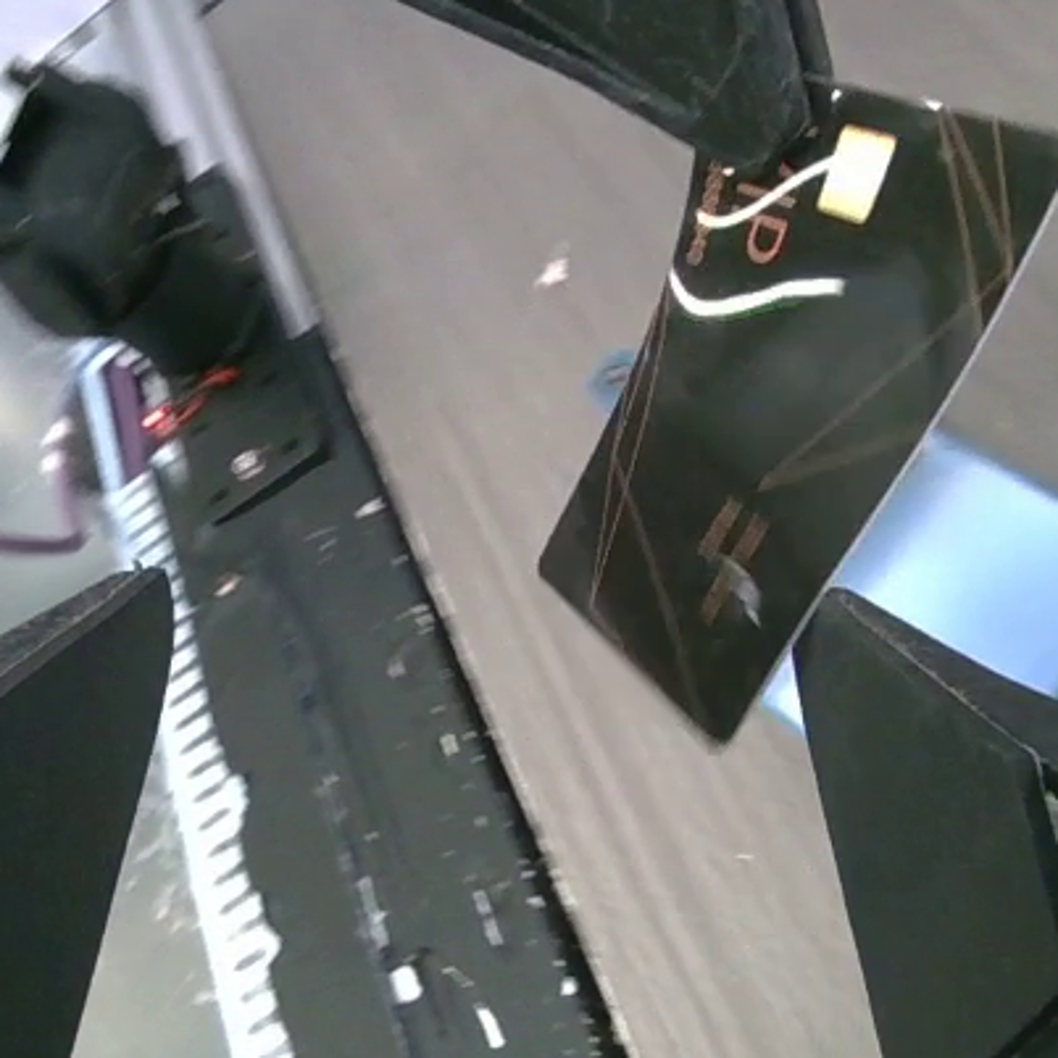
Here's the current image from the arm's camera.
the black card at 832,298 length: 8.3cm.
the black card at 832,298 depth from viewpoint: 15.0cm.
